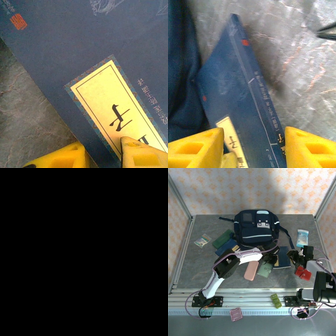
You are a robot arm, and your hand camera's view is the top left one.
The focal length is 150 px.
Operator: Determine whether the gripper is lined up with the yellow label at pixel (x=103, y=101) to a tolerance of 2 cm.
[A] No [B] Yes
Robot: [A] No
